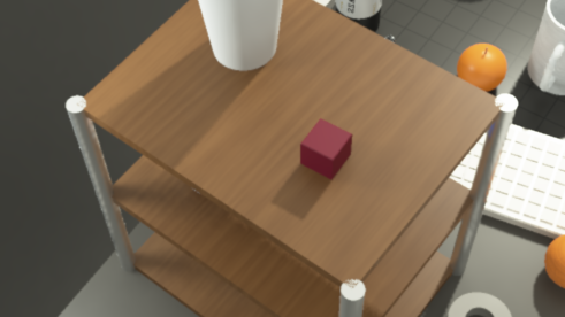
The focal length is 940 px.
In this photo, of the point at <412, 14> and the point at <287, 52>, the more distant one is the point at <412, 14>.
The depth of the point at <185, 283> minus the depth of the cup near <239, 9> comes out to 28.8 cm.
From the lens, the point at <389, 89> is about 83.2 cm away.
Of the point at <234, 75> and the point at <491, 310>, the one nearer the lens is the point at <234, 75>.
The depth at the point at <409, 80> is 83.7 cm.
